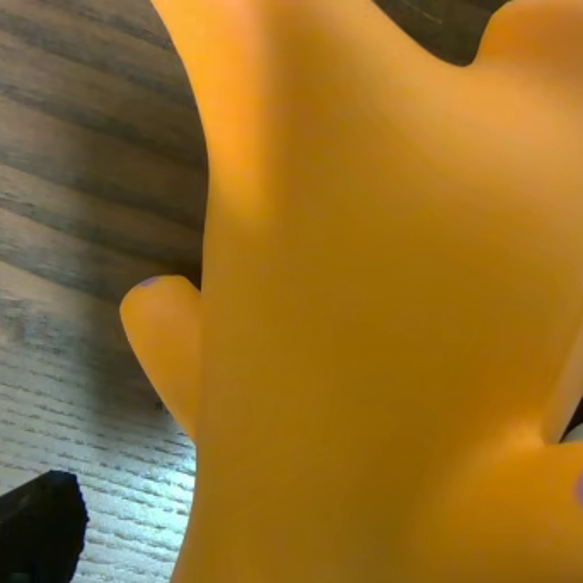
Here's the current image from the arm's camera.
To aim the arm at the orange rubber toy @ 369,367, jog it 5 millimetres right and 33 millimetres up.
From the lens, the orange rubber toy @ 369,367 is about 72 millimetres away.
